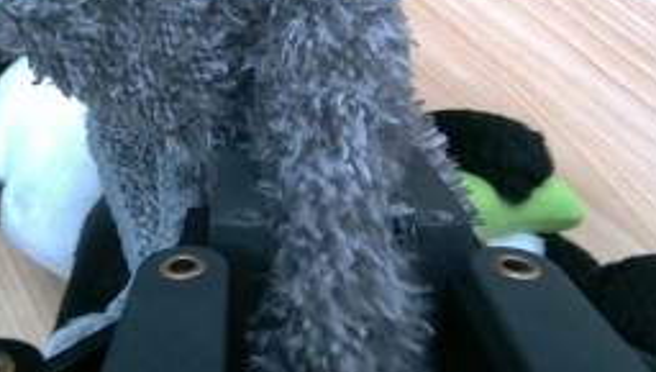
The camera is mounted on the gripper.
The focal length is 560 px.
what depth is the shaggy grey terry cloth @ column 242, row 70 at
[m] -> About 0.097 m.
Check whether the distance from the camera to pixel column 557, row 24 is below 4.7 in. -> no
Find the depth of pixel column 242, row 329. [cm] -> It's about 7.8 cm away.
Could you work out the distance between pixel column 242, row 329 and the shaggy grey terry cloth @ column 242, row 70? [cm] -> They're about 4.5 cm apart.
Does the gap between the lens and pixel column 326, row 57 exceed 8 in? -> no
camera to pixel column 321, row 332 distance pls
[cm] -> 7.4 cm or so.
